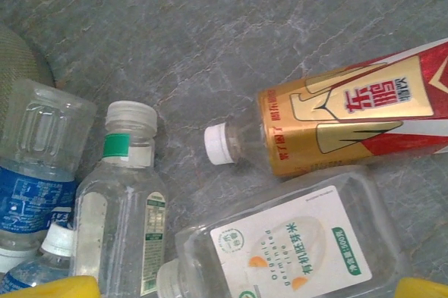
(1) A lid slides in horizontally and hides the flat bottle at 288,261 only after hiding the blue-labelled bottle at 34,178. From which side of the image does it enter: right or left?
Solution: left
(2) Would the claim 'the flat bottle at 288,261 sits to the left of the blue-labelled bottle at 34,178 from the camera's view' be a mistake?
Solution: yes
